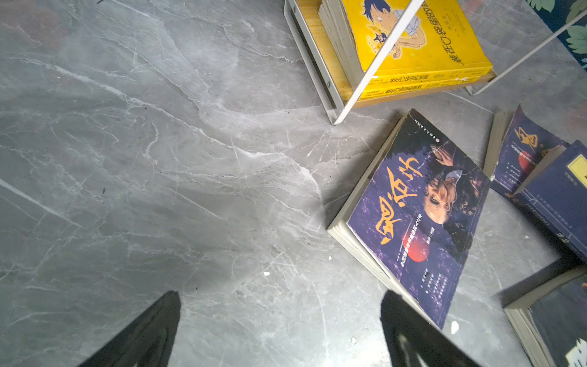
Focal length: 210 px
From the camera's view, to sweep the portrait book at (419,216) away from the gripper, do you sweep to the right?

yes

Does dragging the yellow cartoon-boy book at (422,41) leftward take it away from the middle of the image?

no

In top-left-origin pixel coordinates, would checking whether the y of the portrait book at (419,216) exceeds the y of the yellow cartoon-boy book at (422,41) return true?

yes

Scrolling through this picture from its lower end, which of the portrait book at (419,216) or the yellow cartoon-boy book at (422,41) do you come across first?

the portrait book

After giving the photo a quarter turn to the right, is the gripper below or above the yellow cartoon-boy book at (422,41)?

above

